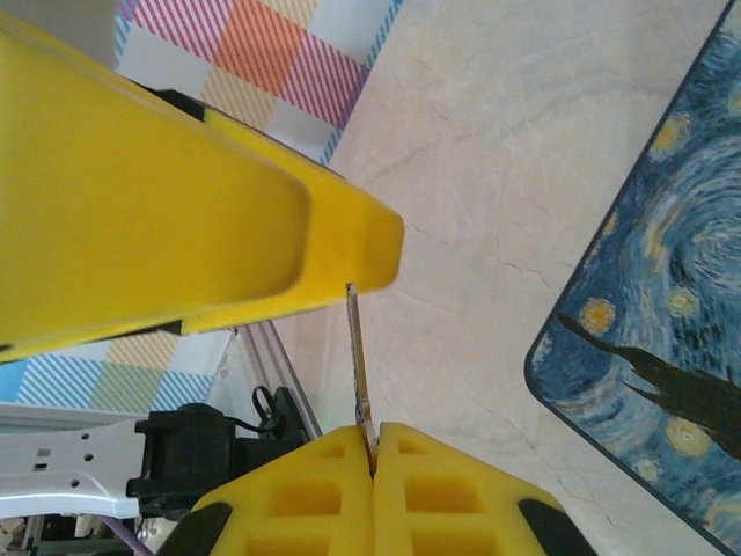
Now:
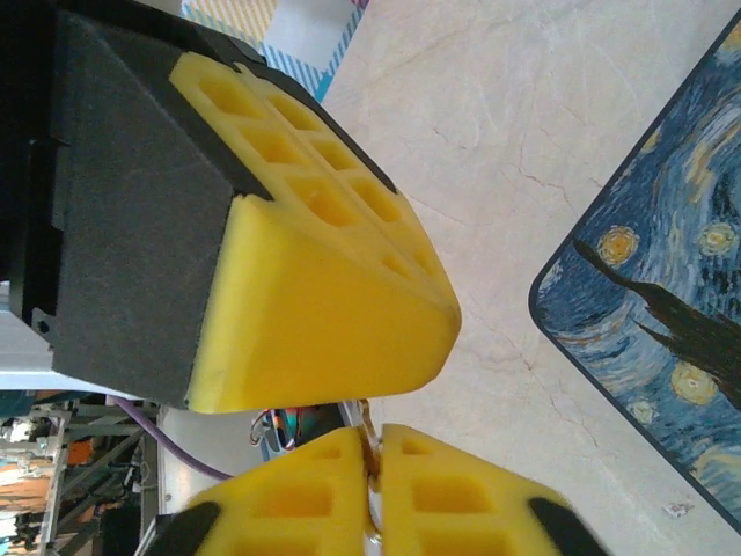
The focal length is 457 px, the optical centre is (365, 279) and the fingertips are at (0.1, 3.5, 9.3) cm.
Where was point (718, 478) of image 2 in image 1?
[730, 529]
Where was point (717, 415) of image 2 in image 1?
[715, 464]
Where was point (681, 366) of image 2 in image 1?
[673, 421]
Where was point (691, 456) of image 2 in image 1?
[701, 509]
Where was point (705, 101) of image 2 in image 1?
[648, 190]
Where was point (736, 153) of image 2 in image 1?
[681, 230]
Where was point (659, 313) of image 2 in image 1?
[644, 373]
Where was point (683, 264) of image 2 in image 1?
[657, 327]
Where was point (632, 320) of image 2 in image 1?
[622, 382]
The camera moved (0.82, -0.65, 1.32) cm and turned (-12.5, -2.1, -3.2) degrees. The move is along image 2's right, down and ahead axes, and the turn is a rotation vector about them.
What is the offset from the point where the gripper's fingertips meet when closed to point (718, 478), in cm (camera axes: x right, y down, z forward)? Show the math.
Same point in image 1: (730, 529)
Lens distortion: small
Without the rotation = (730, 529) rotated by (12.5, 2.1, 3.2) degrees = (711, 435)
Shift in y = 435 − 478 = -43 px
Pixels from centre = 435 − 279 = 156 px
Depth = (focal length × move down − pixels from centre × move ahead) ÷ shift = (457 × (-0.65) − 156 × 1.32) ÷ (-43) = (-297.05 − 205.92) ÷ (-43) = -502.97 ÷ (-43) = 11.7 cm
Right of the camera ≈ 9.2 cm
Down from the camera ≈ 5.2 cm
Offset = (right, down, depth) − fingertips = (9.2, 5.2, 11.7) − (0.1, 3.5, 9.3) = (9.1, 1.7, 2.4) cm
Is that point where the fingertips would close? no
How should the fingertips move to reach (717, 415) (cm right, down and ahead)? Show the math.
Same point in image 1: (715, 464)
Lens distortion: small
Without the rotation = (715, 464) rotated by (12.5, 2.1, 3.2) degrees = (710, 378)
Shift in y = 378 − 415 = -37 px
Pixels from centre = 378 − 279 = 99 px
Depth = (focal length × move down − pixels from centre × move ahead) ÷ shift = (457 × (-0.65) − 99 × 1.32) ÷ (-37) = (-297.05 − 130.68) ÷ (-37) = -427.73 ÷ (-37) = 11.6 cm
Right of the camera ≈ 9.1 cm
Down from the camera ≈ 3.5 cm
Offset = (right, down, depth) − fingertips = (9.1, 3.5, 11.6) − (0.1, 3.5, 9.3) = (9.0, 0.0, 2.3) cm
Is that point where the fingertips would close? no
